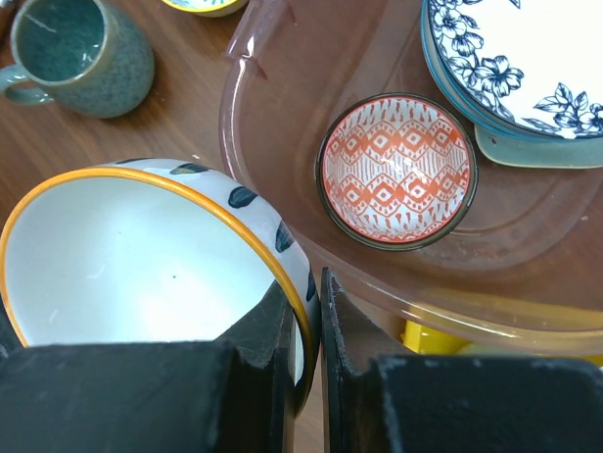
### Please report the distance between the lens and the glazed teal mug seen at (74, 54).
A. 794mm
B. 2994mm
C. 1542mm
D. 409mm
D.

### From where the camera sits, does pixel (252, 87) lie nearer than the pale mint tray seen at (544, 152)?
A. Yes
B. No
A.

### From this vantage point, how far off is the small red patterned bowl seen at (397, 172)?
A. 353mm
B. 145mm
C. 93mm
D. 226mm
A.

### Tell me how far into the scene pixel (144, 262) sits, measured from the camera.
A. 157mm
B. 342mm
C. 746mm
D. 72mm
A.

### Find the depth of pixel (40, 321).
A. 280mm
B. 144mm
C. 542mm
B.

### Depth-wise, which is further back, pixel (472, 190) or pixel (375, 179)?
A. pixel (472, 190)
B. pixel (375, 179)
B.

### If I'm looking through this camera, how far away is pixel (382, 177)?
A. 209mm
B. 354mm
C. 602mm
B.

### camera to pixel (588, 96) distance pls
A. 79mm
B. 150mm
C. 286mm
C.

